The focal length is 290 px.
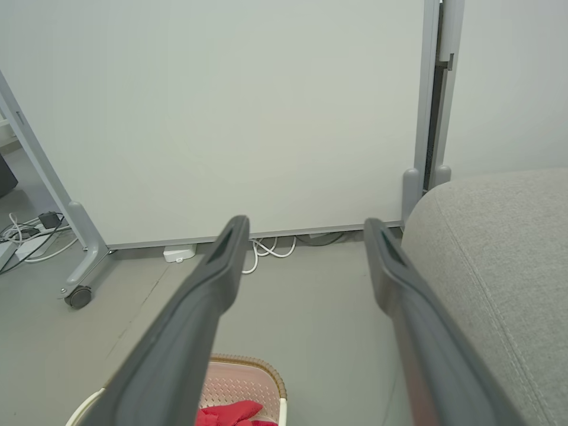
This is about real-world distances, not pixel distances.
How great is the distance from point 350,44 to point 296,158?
0.282 meters

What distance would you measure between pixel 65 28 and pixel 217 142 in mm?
388

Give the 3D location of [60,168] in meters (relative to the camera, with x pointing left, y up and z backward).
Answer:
(0.610, 0.122, -0.824)

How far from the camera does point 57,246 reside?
1175 millimetres

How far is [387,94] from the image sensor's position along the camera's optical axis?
62.7 centimetres

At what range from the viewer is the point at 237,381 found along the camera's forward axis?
1.577 feet

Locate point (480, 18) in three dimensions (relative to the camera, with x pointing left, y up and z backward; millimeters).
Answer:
(-388, 388, -521)

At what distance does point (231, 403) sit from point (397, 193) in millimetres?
612

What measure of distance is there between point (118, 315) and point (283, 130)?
2.149ft

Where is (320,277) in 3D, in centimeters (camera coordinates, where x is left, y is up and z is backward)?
(-10.1, -17.8, -79.2)

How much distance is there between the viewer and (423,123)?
2.145 feet

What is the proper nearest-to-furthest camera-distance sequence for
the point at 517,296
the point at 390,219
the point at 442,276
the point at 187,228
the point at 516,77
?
1. the point at 517,296
2. the point at 442,276
3. the point at 516,77
4. the point at 390,219
5. the point at 187,228

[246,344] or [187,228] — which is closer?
[246,344]

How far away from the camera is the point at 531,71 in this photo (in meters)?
0.555

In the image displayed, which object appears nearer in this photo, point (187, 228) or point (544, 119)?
point (544, 119)

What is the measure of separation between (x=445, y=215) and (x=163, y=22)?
2.144 ft

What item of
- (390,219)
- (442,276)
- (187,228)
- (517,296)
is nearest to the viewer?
(517,296)

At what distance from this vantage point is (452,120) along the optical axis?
638 millimetres

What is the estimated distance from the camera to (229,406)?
49.1 cm

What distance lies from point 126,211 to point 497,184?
3.002 feet

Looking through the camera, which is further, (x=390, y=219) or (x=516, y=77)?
(x=390, y=219)

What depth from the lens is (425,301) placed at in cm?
6.8

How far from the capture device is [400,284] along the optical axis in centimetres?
7.3
